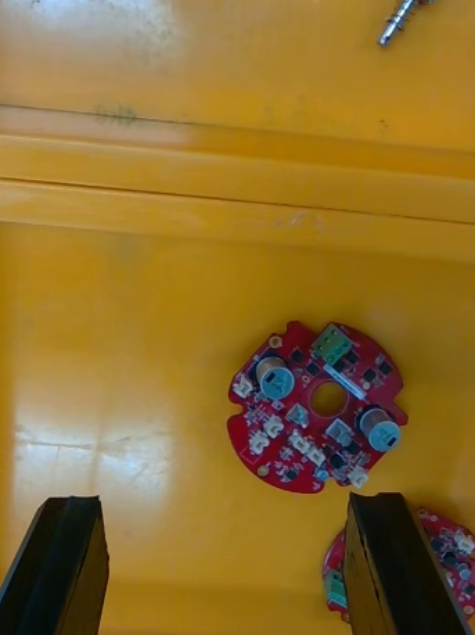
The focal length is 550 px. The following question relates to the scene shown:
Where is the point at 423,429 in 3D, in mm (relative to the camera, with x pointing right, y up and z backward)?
(100, -59, -301)

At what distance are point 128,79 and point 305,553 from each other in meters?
0.28

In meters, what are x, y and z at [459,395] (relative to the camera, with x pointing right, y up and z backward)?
(0.117, -0.041, -0.294)

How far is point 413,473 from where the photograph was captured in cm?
31.3

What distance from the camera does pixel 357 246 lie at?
0.631 feet

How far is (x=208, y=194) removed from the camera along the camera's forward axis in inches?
7.25

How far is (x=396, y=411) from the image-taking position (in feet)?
0.95

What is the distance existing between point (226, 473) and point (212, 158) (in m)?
0.19

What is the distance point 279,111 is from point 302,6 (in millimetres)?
44

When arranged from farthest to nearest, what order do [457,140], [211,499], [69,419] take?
[211,499] > [69,419] > [457,140]

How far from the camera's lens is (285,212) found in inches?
7.35

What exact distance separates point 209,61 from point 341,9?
60 mm

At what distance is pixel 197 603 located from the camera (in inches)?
13.63

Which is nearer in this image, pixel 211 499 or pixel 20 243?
pixel 20 243

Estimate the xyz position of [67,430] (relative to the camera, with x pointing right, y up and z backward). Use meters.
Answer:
(-0.091, -0.059, -0.296)

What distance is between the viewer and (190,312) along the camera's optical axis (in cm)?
27.0

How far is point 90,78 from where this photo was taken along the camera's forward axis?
226mm

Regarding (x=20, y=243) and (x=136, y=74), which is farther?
(x=20, y=243)

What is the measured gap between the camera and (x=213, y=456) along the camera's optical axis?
11.99 inches

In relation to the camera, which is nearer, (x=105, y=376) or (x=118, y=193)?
(x=118, y=193)

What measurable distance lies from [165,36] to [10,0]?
2.62 inches

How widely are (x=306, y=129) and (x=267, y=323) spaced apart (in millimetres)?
96

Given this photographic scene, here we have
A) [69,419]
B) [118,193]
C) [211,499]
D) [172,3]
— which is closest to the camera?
[118,193]
